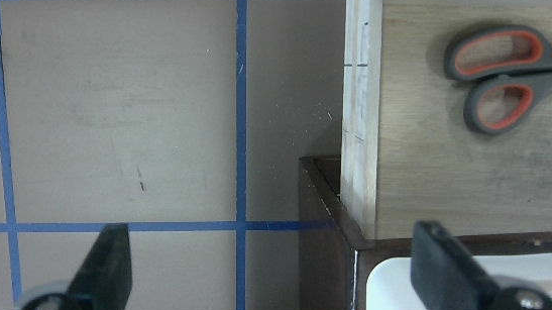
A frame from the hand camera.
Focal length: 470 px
The forward offset of the scissors seen at (506,58) from the gripper's fingertips along the gripper's pointing direction is 19.5 cm.
Depth aside, aligning with the scissors seen at (506,58) needs a move of 17.7 cm right and 4.0 cm up.
